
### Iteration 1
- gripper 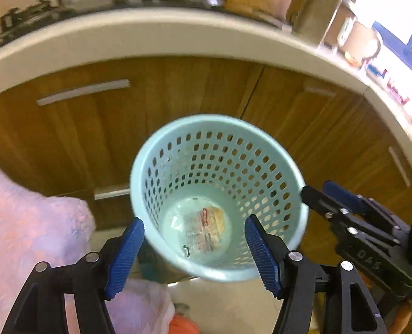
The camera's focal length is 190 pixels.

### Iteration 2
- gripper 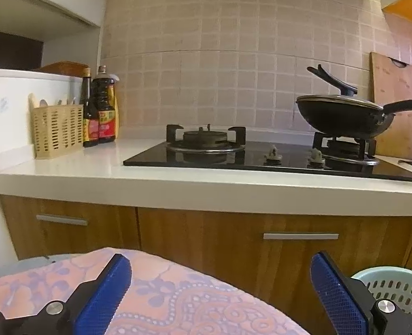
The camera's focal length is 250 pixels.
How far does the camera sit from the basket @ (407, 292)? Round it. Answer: Along the camera's viewing axis, the basket @ (407, 292) is 35 centimetres out.
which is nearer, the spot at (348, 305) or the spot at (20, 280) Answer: Of the spot at (348, 305) and the spot at (20, 280), the camera is closer to the spot at (348, 305).
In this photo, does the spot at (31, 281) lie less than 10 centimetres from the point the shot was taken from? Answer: No
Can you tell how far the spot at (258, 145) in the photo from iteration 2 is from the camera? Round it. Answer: Measured from the camera, the spot at (258, 145) in the photo from iteration 2 is 77 centimetres away.
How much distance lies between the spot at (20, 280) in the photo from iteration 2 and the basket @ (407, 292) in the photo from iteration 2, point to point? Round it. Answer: Taking depth into account, the spot at (20, 280) in the photo from iteration 2 and the basket @ (407, 292) in the photo from iteration 2 are 73 centimetres apart.
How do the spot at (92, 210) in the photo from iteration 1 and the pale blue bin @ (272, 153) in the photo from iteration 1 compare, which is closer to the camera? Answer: Weighing the spot at (92, 210) in the photo from iteration 1 against the pale blue bin @ (272, 153) in the photo from iteration 1 for camera distance, the nearer is the pale blue bin @ (272, 153) in the photo from iteration 1.
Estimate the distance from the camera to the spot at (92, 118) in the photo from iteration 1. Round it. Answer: The depth of the spot at (92, 118) in the photo from iteration 1 is 26 centimetres.
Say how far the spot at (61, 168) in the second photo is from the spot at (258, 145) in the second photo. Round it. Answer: The real-world distance between the spot at (61, 168) in the second photo and the spot at (258, 145) in the second photo is approximately 57 centimetres.
